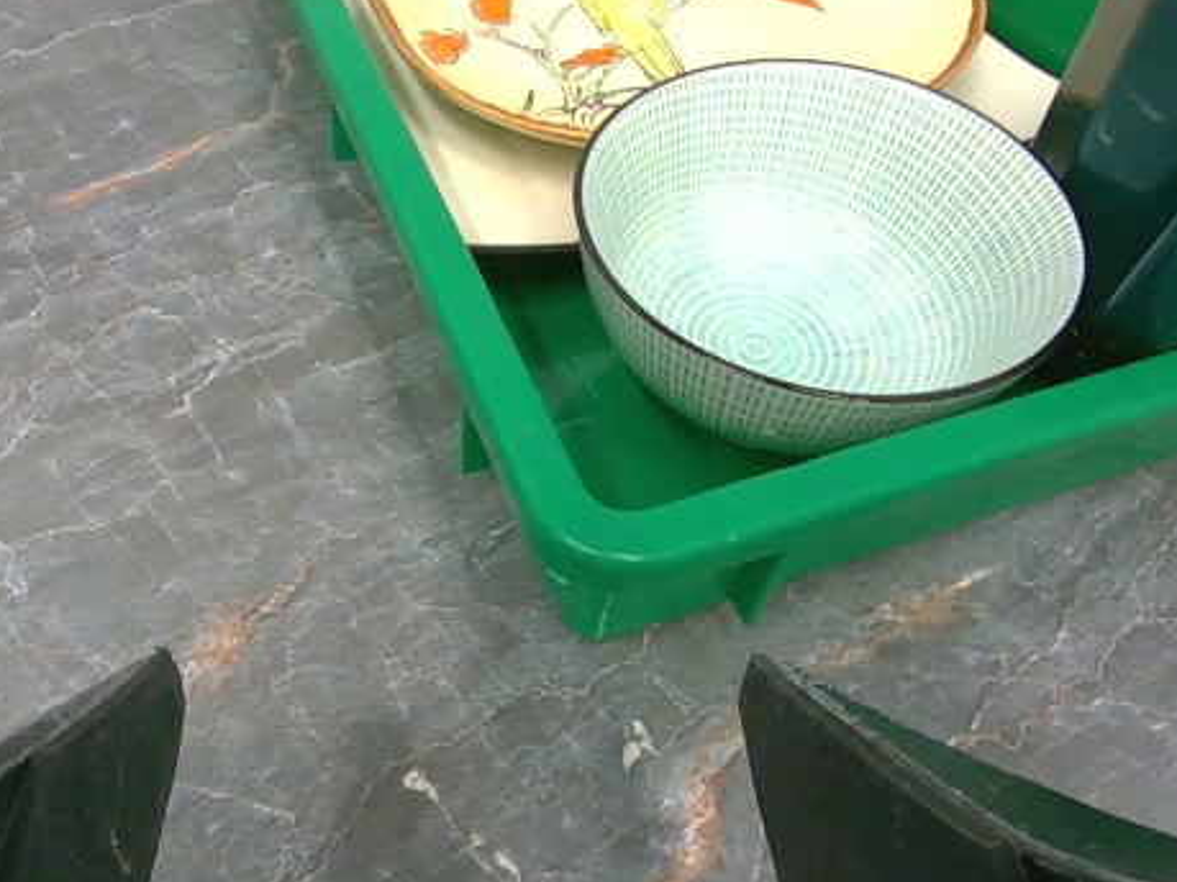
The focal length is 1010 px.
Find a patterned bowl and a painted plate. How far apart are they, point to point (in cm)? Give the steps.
Patterned bowl: at (826, 234), depth ≈ 25.9 cm
Painted plate: at (660, 3), depth ≈ 33.0 cm
Gap in the image plane ≈ 10.3 cm
Depth gap = 33.0 − 25.9 = 7.1 cm
Straight-line distance = √(gap in the image plane² + depth gap²) = √(10.3² + 7.1²) = 12.5 cm
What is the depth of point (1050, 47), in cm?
32.5
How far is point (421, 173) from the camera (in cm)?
22.4
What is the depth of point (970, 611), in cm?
23.8
